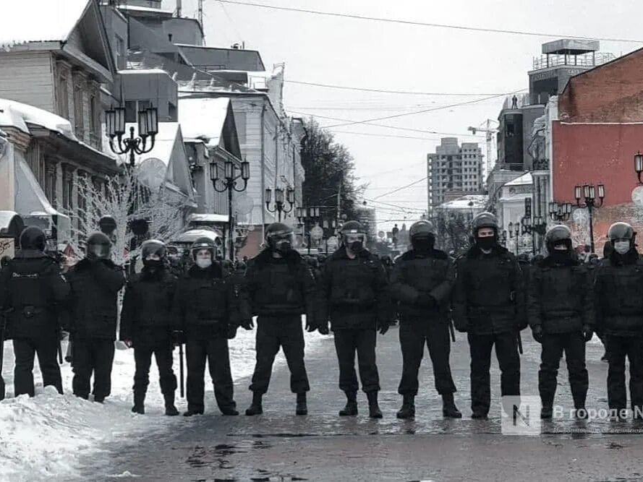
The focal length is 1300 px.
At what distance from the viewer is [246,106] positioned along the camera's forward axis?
75.7 meters

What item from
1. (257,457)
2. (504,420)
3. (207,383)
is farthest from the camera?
(207,383)

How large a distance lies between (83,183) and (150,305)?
2678 centimetres

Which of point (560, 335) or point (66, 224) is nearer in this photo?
point (560, 335)

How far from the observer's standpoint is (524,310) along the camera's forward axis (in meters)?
12.3

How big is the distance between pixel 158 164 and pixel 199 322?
31.7 metres

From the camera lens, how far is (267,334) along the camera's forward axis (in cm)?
1317

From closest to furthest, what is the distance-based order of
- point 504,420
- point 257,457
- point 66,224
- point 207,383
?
1. point 257,457
2. point 504,420
3. point 207,383
4. point 66,224

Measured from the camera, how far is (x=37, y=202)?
32.1 m

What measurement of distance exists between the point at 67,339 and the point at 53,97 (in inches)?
565

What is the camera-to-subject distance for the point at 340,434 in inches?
447

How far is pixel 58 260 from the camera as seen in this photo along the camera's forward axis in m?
15.2

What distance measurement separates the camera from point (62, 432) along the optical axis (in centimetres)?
1101

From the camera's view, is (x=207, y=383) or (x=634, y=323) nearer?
(x=634, y=323)

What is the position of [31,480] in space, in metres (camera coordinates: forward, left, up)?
(9.00, 2.01, -1.67)

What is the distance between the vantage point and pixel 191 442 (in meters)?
11.0

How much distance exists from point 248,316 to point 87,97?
29.4 m

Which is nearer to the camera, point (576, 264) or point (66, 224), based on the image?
point (576, 264)

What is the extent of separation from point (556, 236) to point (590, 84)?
60.1 m

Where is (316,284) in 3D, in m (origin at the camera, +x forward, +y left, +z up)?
(13.10, 0.05, -0.44)

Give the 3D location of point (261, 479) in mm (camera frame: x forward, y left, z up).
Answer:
(9037, 418, -1660)

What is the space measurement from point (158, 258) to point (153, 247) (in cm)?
13

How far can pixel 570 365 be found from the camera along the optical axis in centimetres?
1245
